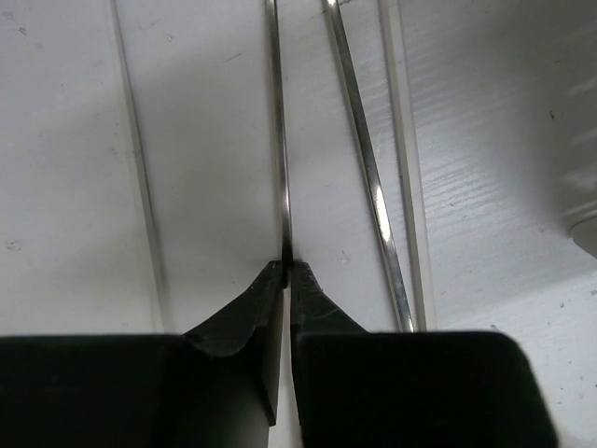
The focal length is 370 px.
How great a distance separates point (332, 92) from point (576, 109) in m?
0.083

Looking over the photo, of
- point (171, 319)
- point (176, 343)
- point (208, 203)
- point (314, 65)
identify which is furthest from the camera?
point (171, 319)

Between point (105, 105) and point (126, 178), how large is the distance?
26 millimetres

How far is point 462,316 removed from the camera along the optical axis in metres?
0.164

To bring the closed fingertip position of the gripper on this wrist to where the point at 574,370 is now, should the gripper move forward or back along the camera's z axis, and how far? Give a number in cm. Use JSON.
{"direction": "forward", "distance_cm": 2.9}

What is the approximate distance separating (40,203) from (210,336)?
0.353 ft

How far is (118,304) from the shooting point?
0.525 ft

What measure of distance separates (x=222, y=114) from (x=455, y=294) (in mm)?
120

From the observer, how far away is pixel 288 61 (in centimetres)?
11.6

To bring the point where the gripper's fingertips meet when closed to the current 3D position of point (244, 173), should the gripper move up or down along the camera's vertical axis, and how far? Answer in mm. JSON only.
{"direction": "up", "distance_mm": 37}

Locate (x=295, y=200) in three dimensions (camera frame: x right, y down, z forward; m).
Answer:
(-0.002, -0.011, 0.138)

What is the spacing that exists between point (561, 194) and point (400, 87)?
7.6 centimetres

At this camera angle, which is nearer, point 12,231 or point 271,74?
point 271,74

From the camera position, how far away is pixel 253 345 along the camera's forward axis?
0.068 meters

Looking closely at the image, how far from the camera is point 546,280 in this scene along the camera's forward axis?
15.5cm

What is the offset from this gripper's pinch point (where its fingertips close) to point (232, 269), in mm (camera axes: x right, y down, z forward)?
(-23, 0, 2)

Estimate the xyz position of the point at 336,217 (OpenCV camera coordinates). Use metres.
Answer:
(0.013, -0.005, 0.141)

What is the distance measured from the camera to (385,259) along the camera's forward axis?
0.150m

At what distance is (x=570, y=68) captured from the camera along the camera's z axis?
0.383ft

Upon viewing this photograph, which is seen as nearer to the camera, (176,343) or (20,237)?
(176,343)

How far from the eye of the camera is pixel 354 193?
5.38 inches

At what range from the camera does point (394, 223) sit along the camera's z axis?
0.466 feet

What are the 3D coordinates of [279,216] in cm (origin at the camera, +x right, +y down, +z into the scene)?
(-0.8, -0.5, 14.1)

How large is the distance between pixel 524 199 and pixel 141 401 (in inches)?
5.82

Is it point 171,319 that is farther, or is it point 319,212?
point 171,319

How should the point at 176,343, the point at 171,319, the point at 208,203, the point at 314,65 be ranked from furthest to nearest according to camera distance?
the point at 171,319
the point at 208,203
the point at 314,65
the point at 176,343

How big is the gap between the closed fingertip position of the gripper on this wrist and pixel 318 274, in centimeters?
1.4
